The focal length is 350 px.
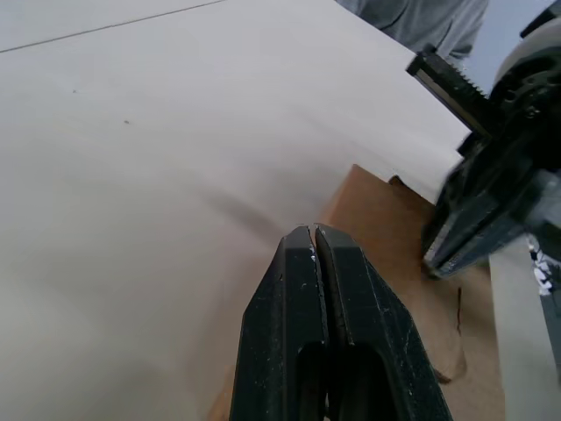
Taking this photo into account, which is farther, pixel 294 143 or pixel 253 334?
pixel 294 143

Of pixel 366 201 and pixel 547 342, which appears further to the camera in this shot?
pixel 547 342

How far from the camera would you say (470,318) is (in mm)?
117

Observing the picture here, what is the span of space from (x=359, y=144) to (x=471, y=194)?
0.163m

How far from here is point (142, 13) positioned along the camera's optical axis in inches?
10.74

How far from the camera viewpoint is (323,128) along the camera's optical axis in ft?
0.864

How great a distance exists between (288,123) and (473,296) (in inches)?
6.64

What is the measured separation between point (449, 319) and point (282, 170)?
0.416 ft

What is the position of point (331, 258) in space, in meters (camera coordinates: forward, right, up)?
(0.072, 0.011, -0.010)

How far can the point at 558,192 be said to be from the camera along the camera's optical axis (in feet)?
0.355

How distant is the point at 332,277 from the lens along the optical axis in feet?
0.225

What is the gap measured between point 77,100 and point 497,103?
206mm

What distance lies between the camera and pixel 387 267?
116 millimetres

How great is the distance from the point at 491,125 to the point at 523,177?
3.2 centimetres

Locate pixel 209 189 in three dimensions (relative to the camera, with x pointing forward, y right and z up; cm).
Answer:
(17.9, -3.7, 1.1)

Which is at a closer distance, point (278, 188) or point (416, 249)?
point (416, 249)

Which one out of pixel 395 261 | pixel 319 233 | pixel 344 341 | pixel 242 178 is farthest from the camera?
pixel 242 178

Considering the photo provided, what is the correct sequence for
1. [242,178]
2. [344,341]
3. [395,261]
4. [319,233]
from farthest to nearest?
[242,178]
[395,261]
[319,233]
[344,341]

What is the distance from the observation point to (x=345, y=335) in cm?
5.7

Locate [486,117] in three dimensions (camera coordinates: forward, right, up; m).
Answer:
(0.138, 0.083, 0.037)

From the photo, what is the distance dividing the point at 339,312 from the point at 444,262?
0.222 ft

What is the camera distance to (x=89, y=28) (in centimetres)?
23.4

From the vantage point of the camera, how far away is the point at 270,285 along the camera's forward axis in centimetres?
7.0
